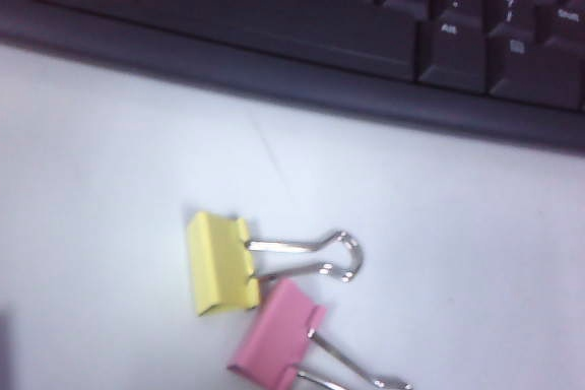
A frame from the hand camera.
<question>How far does the camera sit from the pink clip at (267,358) in centimeters? Roughly is fine.</question>
<answer>11 centimeters</answer>
<question>is the pink clip at (267,358) over 3 centimeters wide</question>
<answer>No</answer>
